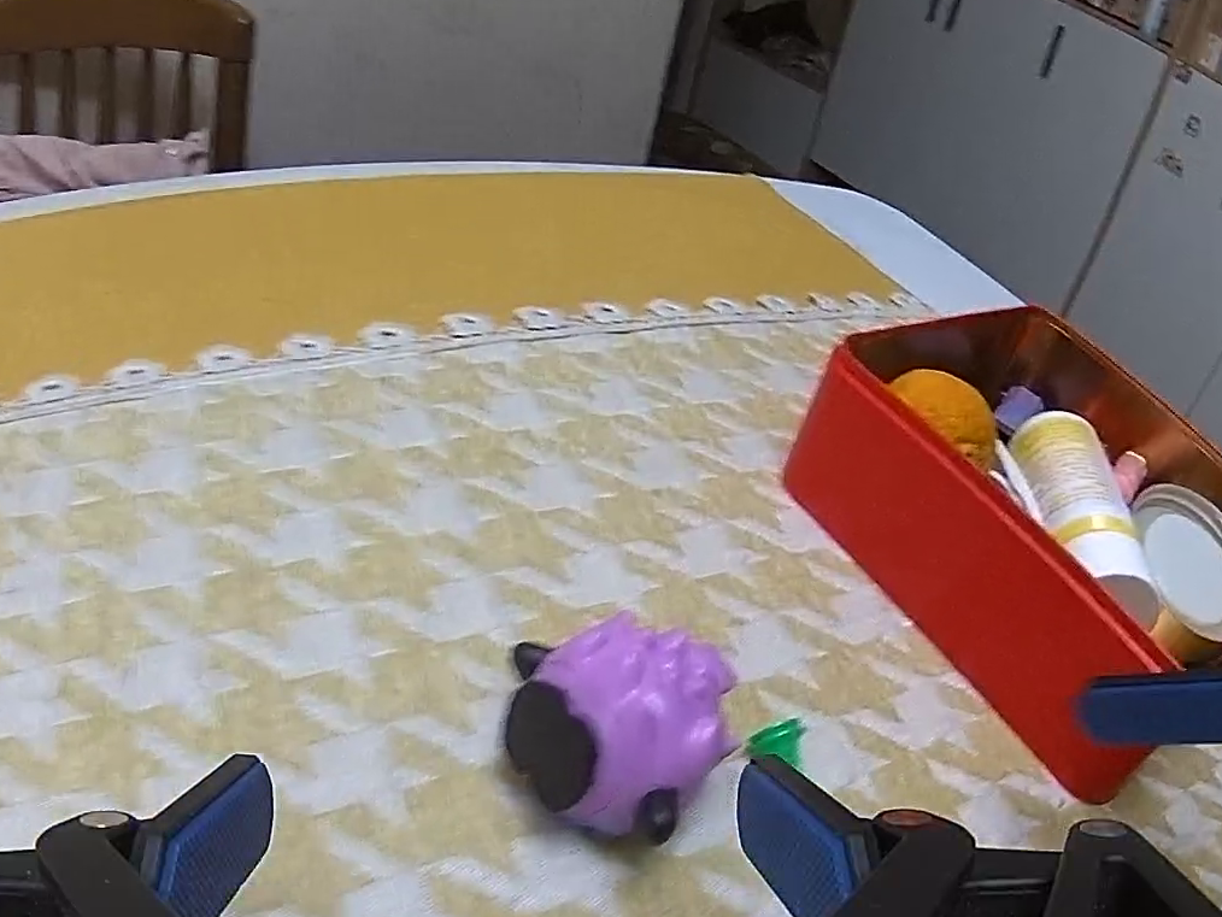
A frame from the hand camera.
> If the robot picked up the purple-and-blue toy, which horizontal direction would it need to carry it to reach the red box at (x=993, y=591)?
right
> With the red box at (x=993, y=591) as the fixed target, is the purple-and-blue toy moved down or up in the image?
up
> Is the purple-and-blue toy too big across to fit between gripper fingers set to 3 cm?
yes
